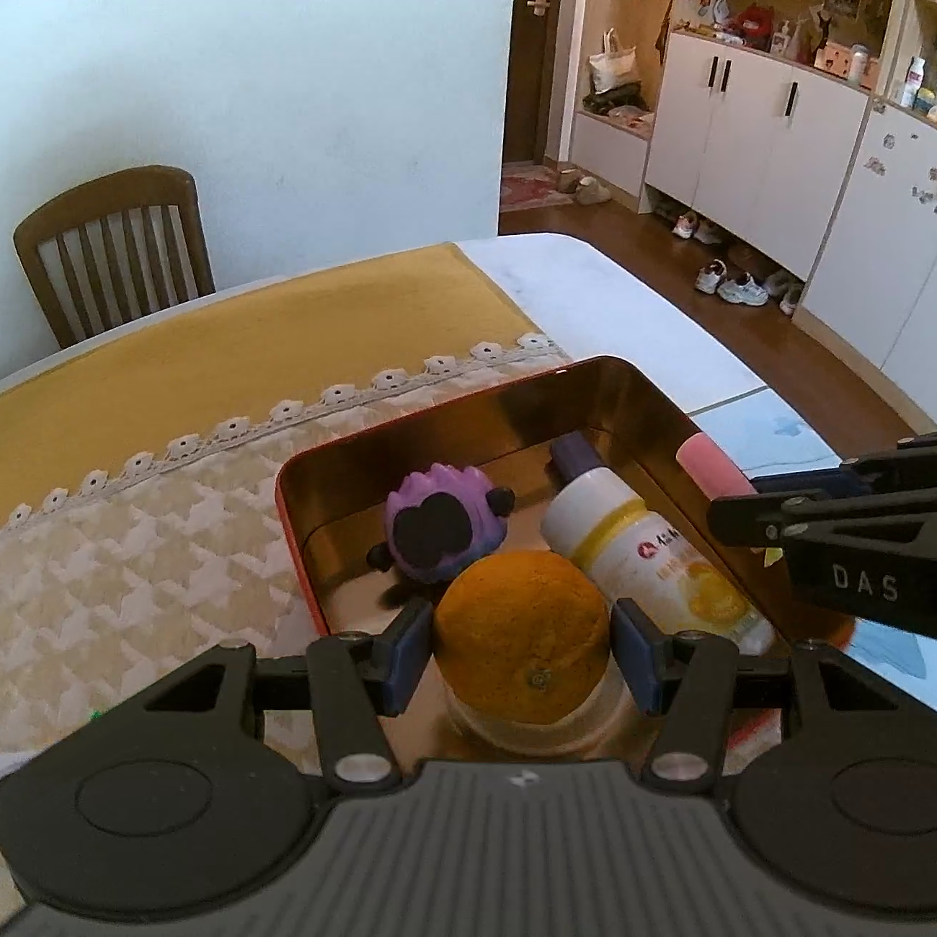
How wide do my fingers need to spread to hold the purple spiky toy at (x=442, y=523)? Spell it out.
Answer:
Five centimetres
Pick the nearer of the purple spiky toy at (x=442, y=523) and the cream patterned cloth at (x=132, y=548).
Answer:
The purple spiky toy
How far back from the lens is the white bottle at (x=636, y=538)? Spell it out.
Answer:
Twenty-one centimetres
